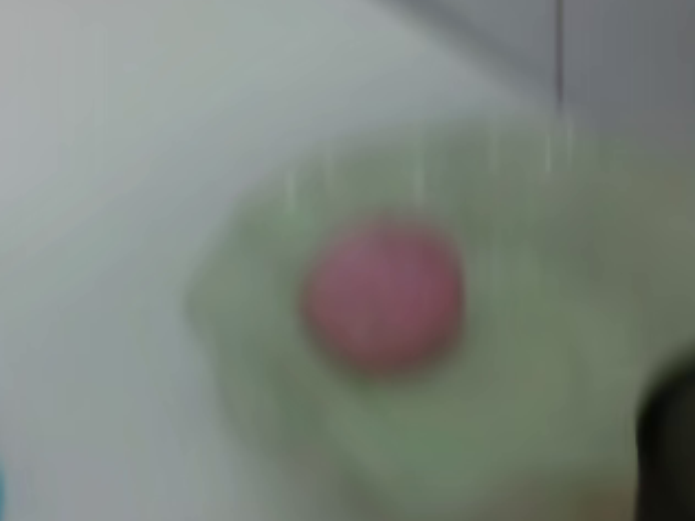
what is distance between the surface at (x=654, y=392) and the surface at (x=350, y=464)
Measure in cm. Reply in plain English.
In the real scene, the surface at (x=654, y=392) and the surface at (x=350, y=464) are separated by 16.3 centimetres, point to point.

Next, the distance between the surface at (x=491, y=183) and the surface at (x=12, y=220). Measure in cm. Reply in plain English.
Between the surface at (x=491, y=183) and the surface at (x=12, y=220), the distance is 24.3 centimetres.

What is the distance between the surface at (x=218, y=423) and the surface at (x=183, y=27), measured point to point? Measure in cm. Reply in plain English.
The surface at (x=183, y=27) lies at a distance from the surface at (x=218, y=423) of about 33.3 centimetres.

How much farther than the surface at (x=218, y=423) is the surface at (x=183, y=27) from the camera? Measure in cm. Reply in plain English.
Along the viewing axis, the surface at (x=183, y=27) lies beyond the surface at (x=218, y=423) by 25.7 centimetres.

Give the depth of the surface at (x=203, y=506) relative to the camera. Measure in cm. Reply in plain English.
In this image, the depth of the surface at (x=203, y=506) is roughly 50.9 centimetres.

